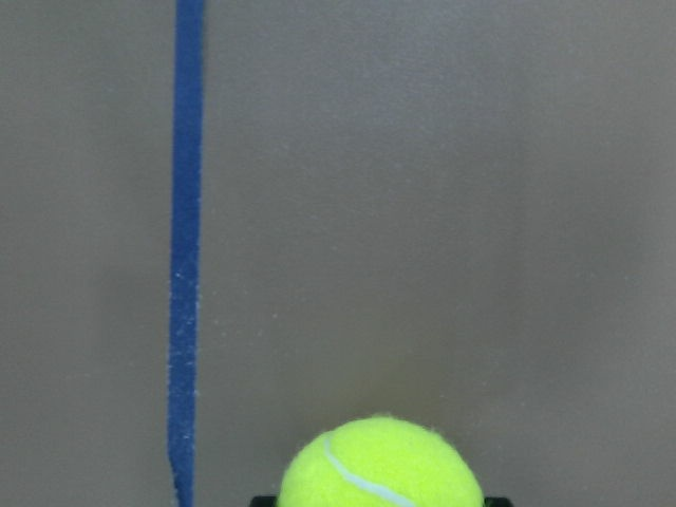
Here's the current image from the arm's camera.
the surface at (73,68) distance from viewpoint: 17.9 cm
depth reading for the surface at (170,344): 18.9 cm
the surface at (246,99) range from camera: 18.0 cm
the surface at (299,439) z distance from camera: 19.3 cm
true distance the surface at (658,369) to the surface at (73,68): 24.9 cm
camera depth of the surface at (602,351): 18.8 cm
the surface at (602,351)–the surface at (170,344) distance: 16.7 cm
